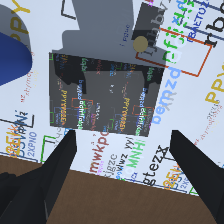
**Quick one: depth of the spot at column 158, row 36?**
roughly 0.220 metres

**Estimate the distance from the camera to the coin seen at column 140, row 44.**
roughly 0.222 metres

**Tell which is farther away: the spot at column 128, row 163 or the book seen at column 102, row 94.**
the spot at column 128, row 163

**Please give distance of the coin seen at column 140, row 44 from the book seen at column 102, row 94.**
roughly 0.098 metres

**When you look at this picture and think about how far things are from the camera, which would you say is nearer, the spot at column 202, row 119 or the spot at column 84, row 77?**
the spot at column 84, row 77

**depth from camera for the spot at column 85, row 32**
roughly 0.217 metres

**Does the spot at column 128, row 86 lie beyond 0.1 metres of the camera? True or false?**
true

